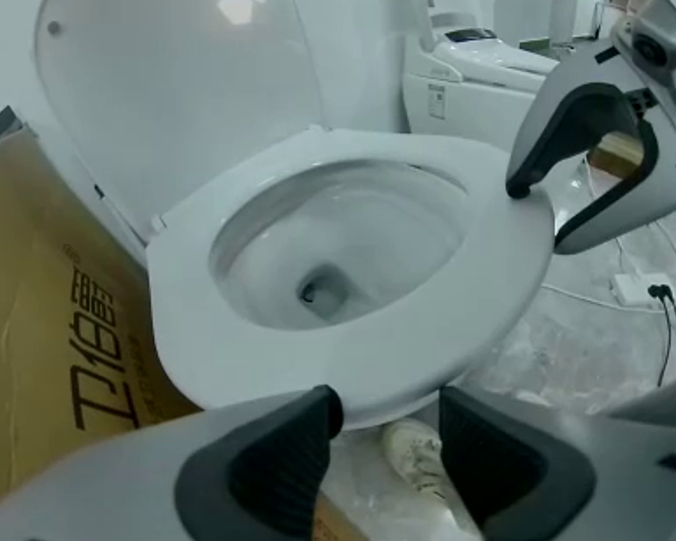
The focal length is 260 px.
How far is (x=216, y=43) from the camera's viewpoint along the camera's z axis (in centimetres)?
27.8

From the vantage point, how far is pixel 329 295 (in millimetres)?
575

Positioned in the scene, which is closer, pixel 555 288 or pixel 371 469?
pixel 371 469

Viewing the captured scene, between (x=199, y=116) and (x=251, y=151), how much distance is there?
9.6 centimetres

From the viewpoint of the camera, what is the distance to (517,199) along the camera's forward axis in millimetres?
152

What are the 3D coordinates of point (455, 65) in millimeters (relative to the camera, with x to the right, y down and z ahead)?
(300, -551, 547)

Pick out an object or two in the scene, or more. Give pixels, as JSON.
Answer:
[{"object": "lid", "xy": [169, 36]}]

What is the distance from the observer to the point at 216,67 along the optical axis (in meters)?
0.297

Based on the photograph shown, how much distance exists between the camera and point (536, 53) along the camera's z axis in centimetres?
132.7

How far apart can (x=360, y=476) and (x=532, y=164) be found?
0.574 metres

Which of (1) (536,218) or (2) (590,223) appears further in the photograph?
(1) (536,218)

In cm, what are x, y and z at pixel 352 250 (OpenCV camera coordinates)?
(2.5, -3.7, 47.8)

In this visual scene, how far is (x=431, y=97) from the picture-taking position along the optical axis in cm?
66.5

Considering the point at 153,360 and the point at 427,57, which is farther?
the point at 427,57

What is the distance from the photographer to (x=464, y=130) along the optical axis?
2.168 ft

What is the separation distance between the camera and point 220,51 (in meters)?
0.288

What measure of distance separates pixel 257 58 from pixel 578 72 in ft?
1.307

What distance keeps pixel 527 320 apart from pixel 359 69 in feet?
2.849
